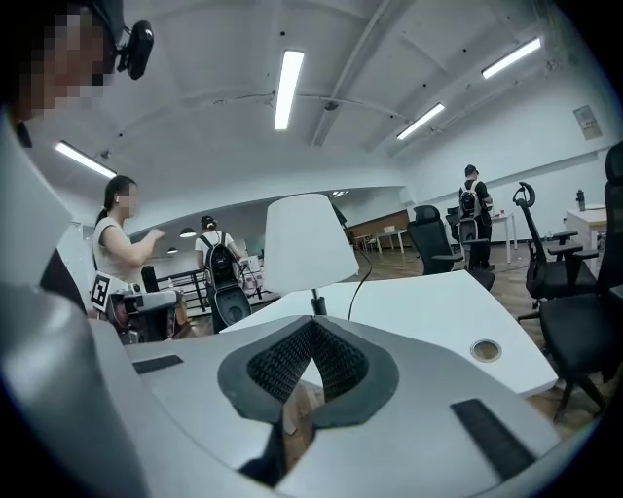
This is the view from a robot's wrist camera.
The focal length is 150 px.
Input: What is the depth value of pixel column 199, row 152? Use centimetres. A rough figure will do. Number only.
Output: 254
Input: What's the camera depth reading for pixel column 357, row 140? Use centimetres. A rough figure will do. Number only.
Output: 339
Input: how far away is pixel column 254, row 194 from the camera in this shot
Use centimetres. A rough figure will do. Number only.
Output: 300
Input: From the camera's viewpoint, is pixel column 294, row 252 closer in than pixel column 262, row 161?
Output: yep
Input: What's the distance between pixel column 262, row 161 and pixel column 357, row 140? Use centimetres. A rough figure will do. Number only.
Output: 256
Input: Give me the range from the camera to pixel column 222, row 190. Use centimetres. A rough figure will do. Number only.
Output: 281
Input: what's the real distance pixel column 199, row 152 to pixel column 294, row 252
Use centimetres. A rough figure will do. Number only.
Output: 406
